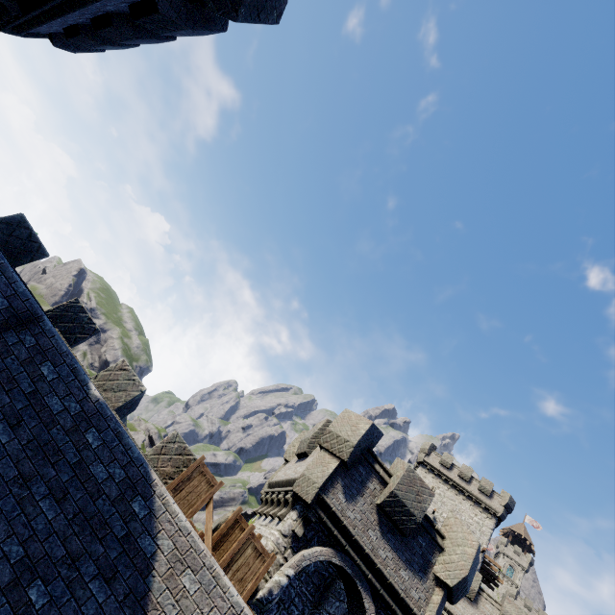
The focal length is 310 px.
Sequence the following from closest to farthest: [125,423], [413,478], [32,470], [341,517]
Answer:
[32,470] → [341,517] → [413,478] → [125,423]

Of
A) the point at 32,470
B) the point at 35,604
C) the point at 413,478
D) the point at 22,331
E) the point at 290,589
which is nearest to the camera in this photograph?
the point at 35,604

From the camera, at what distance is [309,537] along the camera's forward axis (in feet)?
32.8

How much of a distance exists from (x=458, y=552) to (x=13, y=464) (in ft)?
42.1

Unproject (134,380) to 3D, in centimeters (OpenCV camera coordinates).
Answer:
(-573, 240, 1016)

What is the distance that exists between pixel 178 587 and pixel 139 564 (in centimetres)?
73

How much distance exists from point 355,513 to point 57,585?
27.4 ft

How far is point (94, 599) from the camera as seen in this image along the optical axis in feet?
15.2

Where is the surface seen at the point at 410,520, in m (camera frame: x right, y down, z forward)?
(3.51, 7.22, 10.44)

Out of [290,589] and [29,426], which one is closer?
[29,426]

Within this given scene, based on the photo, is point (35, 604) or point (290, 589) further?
point (290, 589)

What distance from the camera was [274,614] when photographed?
1177 cm

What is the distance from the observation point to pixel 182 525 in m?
5.41

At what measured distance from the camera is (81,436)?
554 centimetres

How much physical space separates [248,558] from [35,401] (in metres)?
6.95

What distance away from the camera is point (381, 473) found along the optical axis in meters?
11.3

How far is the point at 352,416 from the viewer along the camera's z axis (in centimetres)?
1207

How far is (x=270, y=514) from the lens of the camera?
11.2m

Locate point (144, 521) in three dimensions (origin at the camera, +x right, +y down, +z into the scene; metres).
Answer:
(-2.79, 3.66, 5.27)

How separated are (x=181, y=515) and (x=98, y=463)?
1.73 meters

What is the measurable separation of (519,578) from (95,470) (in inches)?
4031

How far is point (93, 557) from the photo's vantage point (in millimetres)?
4844

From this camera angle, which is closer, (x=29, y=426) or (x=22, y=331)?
(x=29, y=426)
